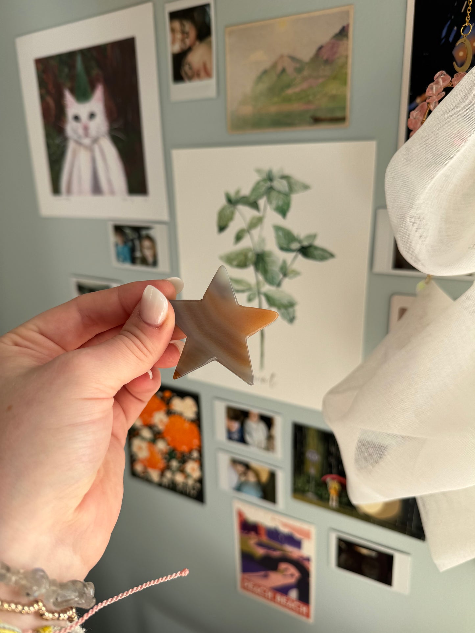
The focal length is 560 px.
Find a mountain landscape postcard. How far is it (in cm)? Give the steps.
Location: (289, 71)
Opposite edges: (227, 108), (350, 37)
Size in pixels = √((350 - 227)² + (108 - 37)²) = 142 px
Actual size ≈ 15.3 cm
Depth = focal length × actual size / size in pixels = 560 × 15.3 / 142 = 60.3 cm
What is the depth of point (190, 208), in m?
0.720
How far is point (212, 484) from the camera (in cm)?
85.5
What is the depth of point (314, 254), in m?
0.652
